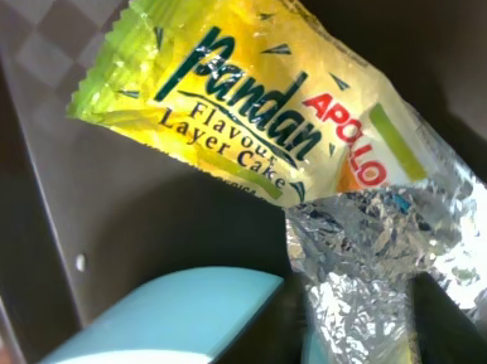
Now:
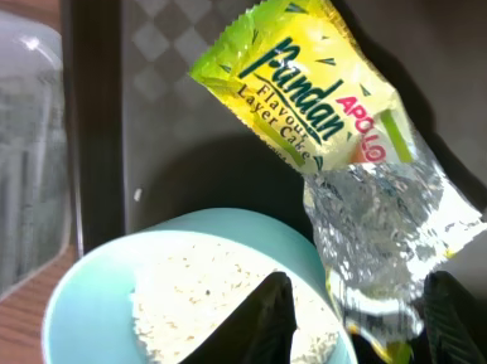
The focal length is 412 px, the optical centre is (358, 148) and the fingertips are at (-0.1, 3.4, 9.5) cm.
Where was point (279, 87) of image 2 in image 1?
[220, 100]
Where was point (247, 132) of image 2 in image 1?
[193, 171]
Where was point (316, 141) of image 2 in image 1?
[288, 164]
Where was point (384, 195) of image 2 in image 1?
[396, 215]
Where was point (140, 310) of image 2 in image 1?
out of view
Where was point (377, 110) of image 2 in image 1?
[363, 107]
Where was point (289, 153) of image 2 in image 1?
[258, 184]
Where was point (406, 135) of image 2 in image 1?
[410, 135]
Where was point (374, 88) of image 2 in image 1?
[351, 77]
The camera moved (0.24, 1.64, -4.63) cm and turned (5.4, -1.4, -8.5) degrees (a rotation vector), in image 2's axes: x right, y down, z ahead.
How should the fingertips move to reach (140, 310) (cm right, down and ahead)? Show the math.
Match in image 1: out of view, so can't triangulate
Depth by eye ≈ 18.1 cm
Right of the camera = (x − centre x) × depth ÷ focal length = (140 − 358) × 18.1 ÷ 412 = -9.6 cm
Down from the camera = (y − centre y) × depth ÷ focal length = (310 − 148) × 18.1 ÷ 412 = 7.1 cm
From the fingertips = (right, down, depth) − fingertips = (-9.6, 7.1, 18.1) − (-0.1, 3.4, 9.5) = (-9.5, 3.7, 8.6) cm
Would closing now pinch that exact spot? no
